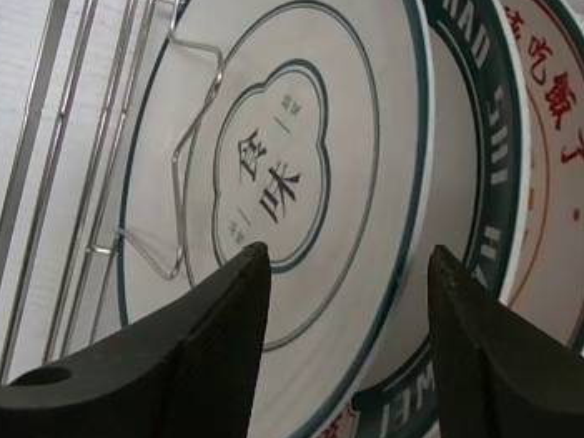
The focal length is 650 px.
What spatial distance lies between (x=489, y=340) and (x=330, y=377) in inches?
3.27

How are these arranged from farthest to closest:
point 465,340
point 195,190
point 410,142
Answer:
1. point 195,190
2. point 410,142
3. point 465,340

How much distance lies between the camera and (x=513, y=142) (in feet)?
0.491

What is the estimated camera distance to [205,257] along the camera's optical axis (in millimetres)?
237

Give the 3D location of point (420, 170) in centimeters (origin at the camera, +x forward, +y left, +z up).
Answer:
(14.9, -3.0, 1.1)

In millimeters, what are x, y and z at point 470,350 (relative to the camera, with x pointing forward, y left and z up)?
(87, -24, -18)

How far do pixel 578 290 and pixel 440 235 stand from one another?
0.039m

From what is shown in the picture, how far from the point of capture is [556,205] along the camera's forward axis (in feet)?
0.571

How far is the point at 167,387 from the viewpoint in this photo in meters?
0.080

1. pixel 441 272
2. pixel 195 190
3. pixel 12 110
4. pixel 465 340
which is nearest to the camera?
pixel 465 340

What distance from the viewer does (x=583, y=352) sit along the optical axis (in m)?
0.149

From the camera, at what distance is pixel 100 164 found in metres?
0.303

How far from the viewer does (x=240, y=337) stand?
0.118 m

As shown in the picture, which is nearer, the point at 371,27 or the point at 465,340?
the point at 465,340

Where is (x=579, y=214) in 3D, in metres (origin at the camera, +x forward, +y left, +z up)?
(0.163, -0.075, 0.001)

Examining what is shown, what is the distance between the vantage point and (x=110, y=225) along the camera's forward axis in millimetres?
310

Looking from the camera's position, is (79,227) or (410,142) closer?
(410,142)

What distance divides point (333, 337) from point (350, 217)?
0.102 ft

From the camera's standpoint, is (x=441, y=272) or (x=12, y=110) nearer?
(x=441, y=272)

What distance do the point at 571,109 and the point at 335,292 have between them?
0.081 m

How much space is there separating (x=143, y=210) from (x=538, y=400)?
0.225 meters

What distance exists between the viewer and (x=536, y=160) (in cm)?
18.4
